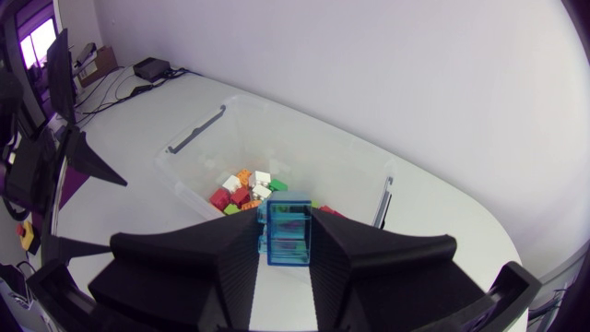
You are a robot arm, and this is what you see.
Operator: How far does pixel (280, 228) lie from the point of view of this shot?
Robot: 8.9 cm
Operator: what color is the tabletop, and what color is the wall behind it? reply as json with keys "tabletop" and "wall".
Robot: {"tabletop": "white", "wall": "white"}
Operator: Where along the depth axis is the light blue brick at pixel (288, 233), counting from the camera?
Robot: 8.9 cm
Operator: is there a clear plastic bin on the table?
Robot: yes, there's a clear plastic bin sitting on the table.
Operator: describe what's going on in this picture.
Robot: a black gripper is in the foreground with a translucent blue block between its fingers. behind it, a see-through plastic bin with a pile of colorful blocks sits on a white table against a pale wall. some cables and dark equipment are off to the left.
